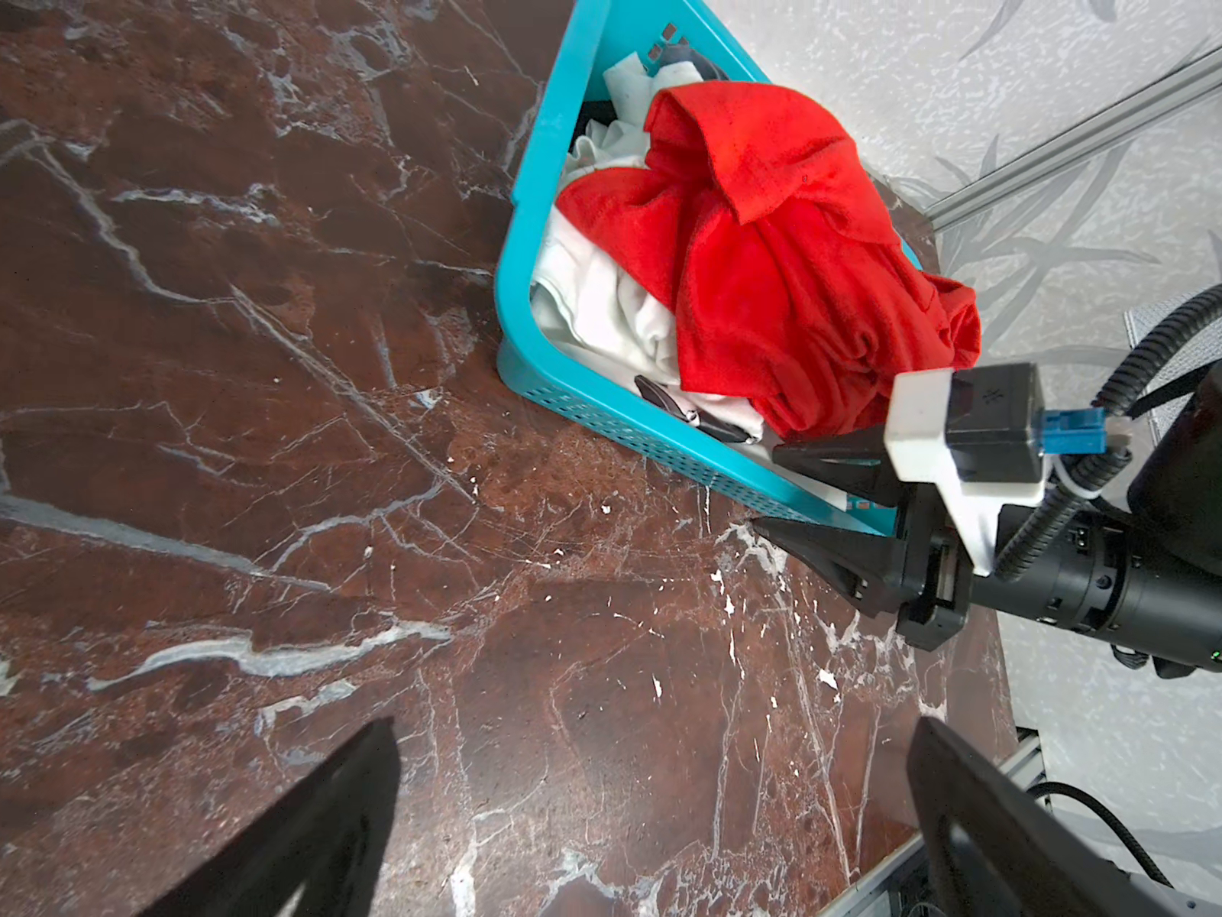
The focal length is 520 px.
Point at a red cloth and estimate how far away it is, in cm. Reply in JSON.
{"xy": [749, 227], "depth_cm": 24.2}
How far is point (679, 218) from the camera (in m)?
0.25
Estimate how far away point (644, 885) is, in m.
0.30
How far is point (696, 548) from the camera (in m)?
0.38
